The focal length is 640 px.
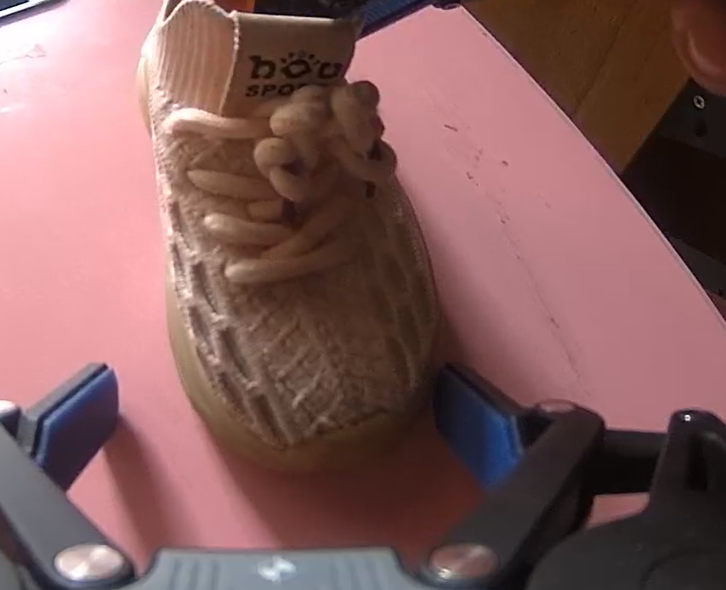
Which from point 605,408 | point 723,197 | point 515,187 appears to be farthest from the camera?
point 723,197

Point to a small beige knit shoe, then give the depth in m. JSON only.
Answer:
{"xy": [296, 253], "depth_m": 0.130}

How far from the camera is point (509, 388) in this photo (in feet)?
0.586

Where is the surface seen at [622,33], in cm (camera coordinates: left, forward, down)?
(-12.0, 24.9, -11.2)

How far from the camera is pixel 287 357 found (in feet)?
0.433

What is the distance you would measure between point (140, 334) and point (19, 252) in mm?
48

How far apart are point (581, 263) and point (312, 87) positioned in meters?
0.121

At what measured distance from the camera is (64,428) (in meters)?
0.112

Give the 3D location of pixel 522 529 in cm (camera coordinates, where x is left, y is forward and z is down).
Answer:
(-2.0, 7.2, 2.9)

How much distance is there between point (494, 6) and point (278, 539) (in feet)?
0.880

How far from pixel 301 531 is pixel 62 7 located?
21.8 cm

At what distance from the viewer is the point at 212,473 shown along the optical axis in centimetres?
15.3

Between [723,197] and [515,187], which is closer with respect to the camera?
[515,187]

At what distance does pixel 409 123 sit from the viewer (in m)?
0.218

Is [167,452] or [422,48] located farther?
[422,48]

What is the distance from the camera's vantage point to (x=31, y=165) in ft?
0.600

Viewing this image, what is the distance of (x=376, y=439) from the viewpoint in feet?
0.486

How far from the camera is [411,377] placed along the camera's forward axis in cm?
14.4
